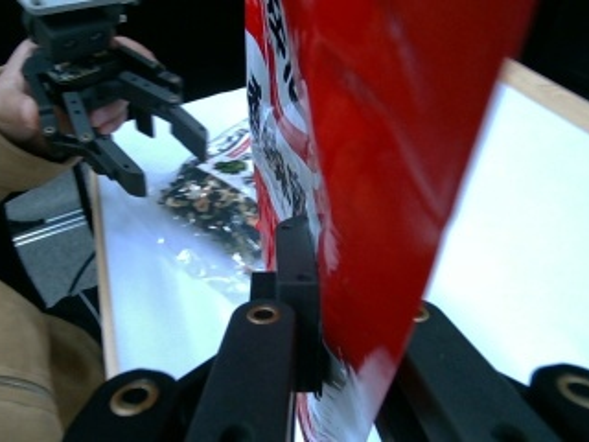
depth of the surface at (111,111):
31.0 centimeters
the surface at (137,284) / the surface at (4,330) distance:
10.3 centimeters
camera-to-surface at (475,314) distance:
30.8 centimeters
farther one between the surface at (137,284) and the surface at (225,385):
The surface at (137,284)
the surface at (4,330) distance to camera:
28.0 centimeters
